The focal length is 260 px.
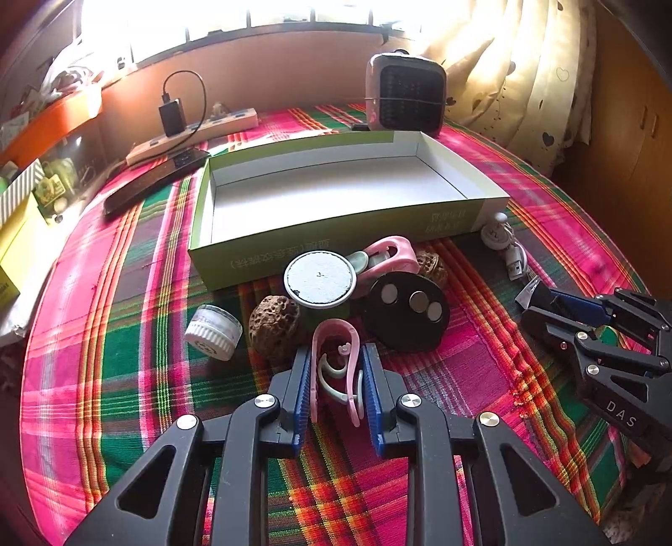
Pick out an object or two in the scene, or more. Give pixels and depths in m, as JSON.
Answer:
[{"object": "white round disc", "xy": [318, 279], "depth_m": 0.121}, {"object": "small white jar", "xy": [213, 332], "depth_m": 0.110}, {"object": "pink clip", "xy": [336, 332], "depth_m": 0.123}]

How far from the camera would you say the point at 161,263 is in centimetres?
17.2

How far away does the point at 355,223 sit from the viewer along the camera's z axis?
14.8 centimetres

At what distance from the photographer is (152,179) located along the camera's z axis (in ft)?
0.815

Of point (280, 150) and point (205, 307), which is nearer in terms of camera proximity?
point (205, 307)

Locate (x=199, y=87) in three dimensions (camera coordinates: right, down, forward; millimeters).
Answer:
(-299, -435, 383)

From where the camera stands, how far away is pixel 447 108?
53.0 centimetres

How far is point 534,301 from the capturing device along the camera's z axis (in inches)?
5.21

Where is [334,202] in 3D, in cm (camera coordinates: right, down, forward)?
(-0.1, -7.1, 21.2)

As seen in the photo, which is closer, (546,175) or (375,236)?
(375,236)

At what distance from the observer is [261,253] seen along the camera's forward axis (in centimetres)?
14.2

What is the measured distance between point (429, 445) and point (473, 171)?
0.776ft

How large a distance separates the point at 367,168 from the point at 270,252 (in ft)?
0.552

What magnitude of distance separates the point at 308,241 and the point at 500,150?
0.452 metres

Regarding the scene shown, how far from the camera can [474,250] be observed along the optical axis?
18.2 cm

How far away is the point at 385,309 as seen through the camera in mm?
127

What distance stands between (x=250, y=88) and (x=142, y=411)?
1.988 feet

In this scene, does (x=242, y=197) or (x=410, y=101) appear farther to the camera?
(x=410, y=101)
